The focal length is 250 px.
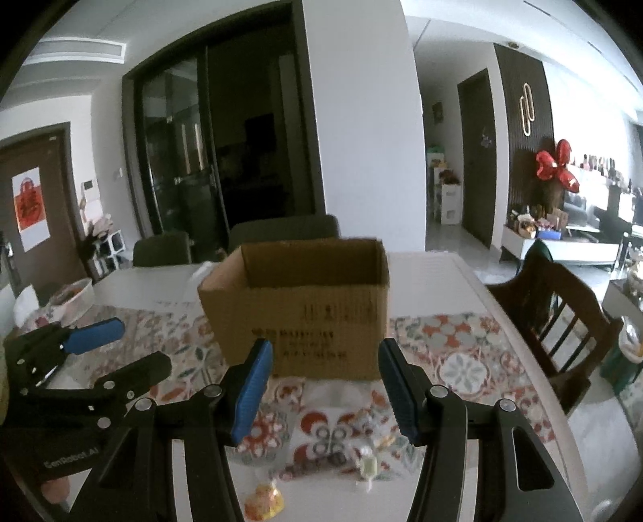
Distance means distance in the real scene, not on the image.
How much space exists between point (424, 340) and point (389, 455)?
0.205 metres

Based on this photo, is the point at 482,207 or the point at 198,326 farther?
the point at 482,207

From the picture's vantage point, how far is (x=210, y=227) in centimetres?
169.2

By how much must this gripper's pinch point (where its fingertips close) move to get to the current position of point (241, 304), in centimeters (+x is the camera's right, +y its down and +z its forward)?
(-9.9, -0.4, 14.9)

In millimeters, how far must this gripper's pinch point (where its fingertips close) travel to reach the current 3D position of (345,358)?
182

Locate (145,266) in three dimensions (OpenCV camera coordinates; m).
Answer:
(-0.776, -0.044, 0.866)

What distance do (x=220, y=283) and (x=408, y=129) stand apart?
1.312 metres

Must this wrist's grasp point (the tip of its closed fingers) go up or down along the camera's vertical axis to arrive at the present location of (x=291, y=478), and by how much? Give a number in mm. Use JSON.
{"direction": "down", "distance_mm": 168}

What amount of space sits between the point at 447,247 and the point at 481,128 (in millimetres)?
1573

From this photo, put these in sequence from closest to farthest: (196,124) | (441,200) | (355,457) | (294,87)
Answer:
(355,457) < (294,87) < (196,124) < (441,200)

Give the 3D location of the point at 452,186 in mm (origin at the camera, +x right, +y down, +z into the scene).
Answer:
(1778, -1257, 2985)

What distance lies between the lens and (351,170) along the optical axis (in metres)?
1.298

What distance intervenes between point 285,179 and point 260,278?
1.303m

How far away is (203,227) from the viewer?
5.583ft

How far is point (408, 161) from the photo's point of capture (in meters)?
1.234

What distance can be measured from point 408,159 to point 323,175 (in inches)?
19.51

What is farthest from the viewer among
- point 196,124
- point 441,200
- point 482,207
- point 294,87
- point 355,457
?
point 441,200

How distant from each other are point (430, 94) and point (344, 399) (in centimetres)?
448.9

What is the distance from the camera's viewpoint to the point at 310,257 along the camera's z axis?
39.5 centimetres

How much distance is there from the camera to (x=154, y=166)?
149.2 cm

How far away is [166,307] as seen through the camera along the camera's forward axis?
54.7 cm

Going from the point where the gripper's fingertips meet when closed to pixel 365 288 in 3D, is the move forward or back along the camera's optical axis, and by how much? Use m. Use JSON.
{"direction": "forward", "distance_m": 0.116}

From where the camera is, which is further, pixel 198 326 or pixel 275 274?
pixel 198 326

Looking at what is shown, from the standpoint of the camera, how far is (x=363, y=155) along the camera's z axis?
125.0cm

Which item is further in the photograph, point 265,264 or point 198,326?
point 198,326

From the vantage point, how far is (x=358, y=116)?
3.767 ft

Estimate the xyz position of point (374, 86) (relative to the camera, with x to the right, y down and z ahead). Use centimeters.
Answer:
(26.8, -104.6, 105.0)
